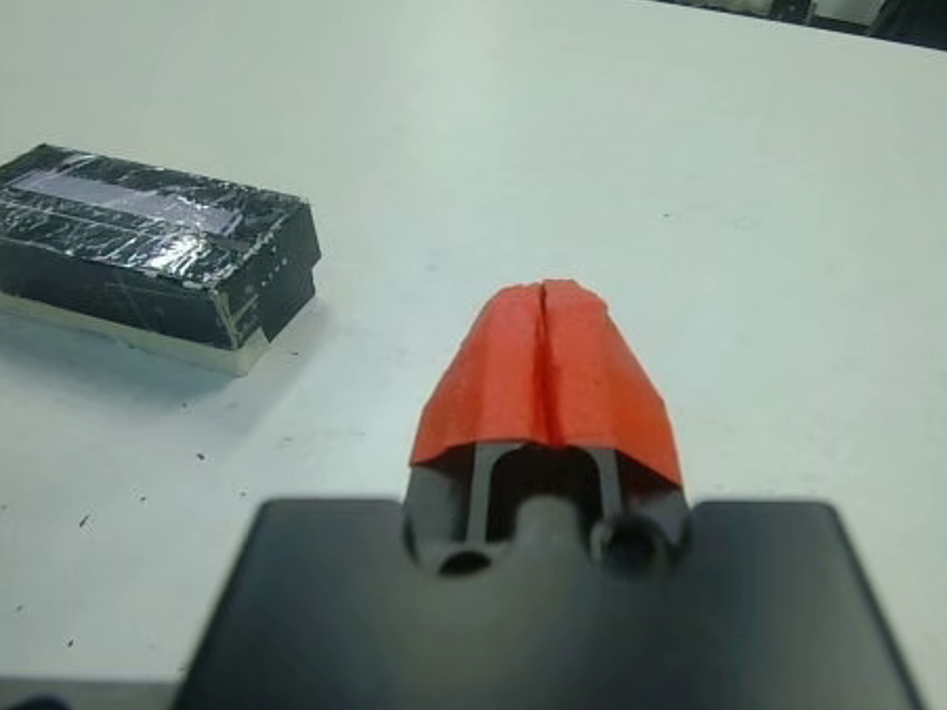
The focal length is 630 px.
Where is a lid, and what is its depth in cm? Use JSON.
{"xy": [114, 223], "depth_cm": 19.4}
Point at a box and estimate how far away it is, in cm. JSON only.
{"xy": [120, 330], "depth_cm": 20.2}
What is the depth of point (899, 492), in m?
0.190
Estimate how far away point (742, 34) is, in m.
0.527
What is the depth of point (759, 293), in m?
0.261
